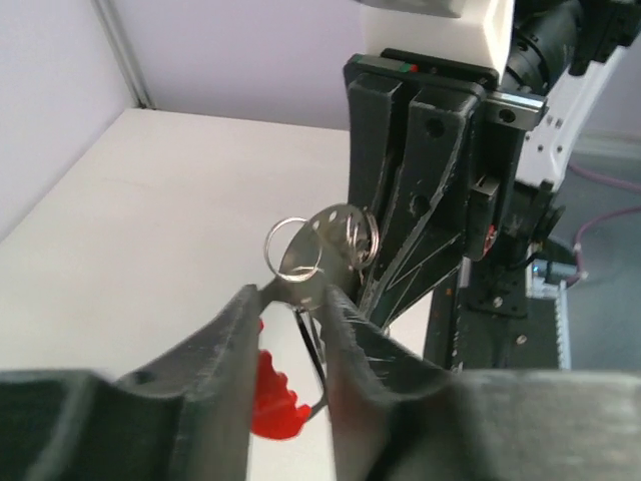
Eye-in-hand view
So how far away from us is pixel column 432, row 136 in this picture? I'd estimate 16cm.
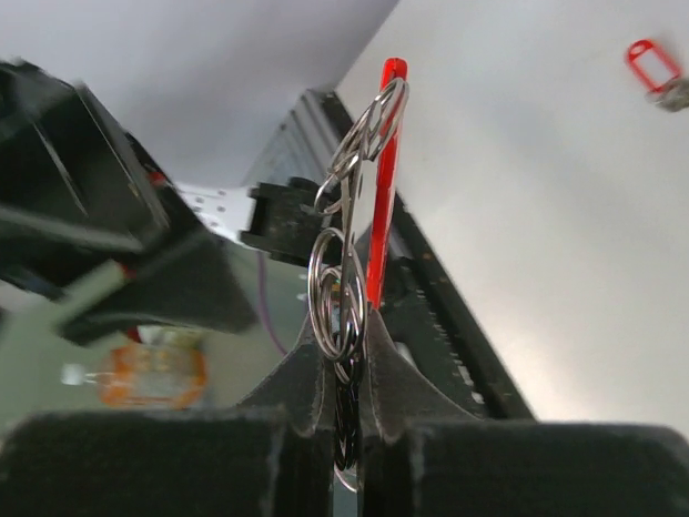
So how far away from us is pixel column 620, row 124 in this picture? I'd estimate 39cm.
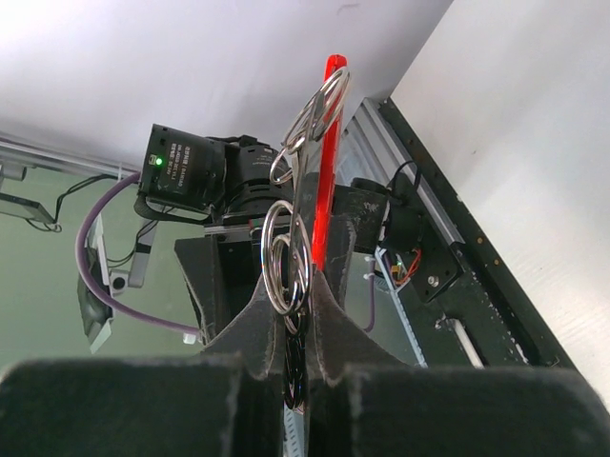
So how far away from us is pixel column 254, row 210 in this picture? I'd estimate 28cm.
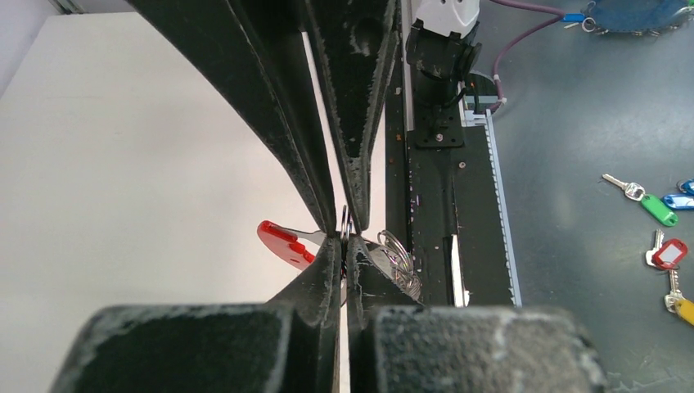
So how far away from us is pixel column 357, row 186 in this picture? I'd estimate 12cm.
